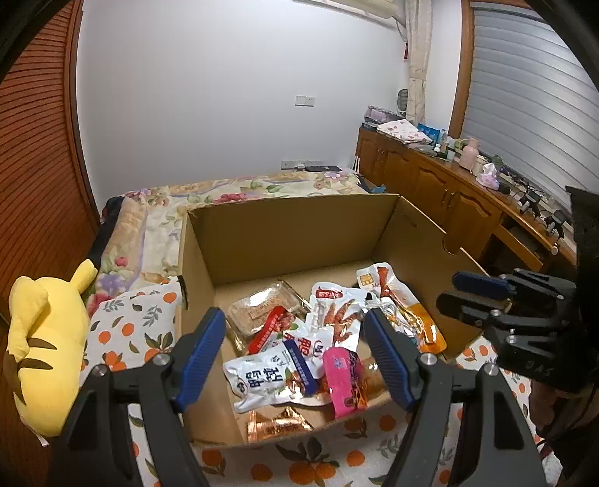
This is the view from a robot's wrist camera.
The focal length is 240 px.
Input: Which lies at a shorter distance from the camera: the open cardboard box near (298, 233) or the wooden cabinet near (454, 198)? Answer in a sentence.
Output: Of the wooden cabinet near (454, 198) and the open cardboard box near (298, 233), the one nearer the lens is the open cardboard box.
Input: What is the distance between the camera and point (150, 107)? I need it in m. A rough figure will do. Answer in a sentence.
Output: From the viewpoint of this photo, point (150, 107) is 1.33 m away.
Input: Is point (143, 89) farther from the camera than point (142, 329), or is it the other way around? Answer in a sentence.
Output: Ranking point (143, 89) and point (142, 329) by depth, the farther comes out as point (143, 89).
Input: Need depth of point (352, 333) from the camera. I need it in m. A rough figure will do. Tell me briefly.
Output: Point (352, 333) lies at roughly 0.26 m from the camera.
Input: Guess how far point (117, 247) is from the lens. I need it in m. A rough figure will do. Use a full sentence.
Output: The distance from the camera to point (117, 247) comes out to 0.62 m.
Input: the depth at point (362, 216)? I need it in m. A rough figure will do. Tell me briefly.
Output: The z-distance from the camera to point (362, 216) is 0.34 m.
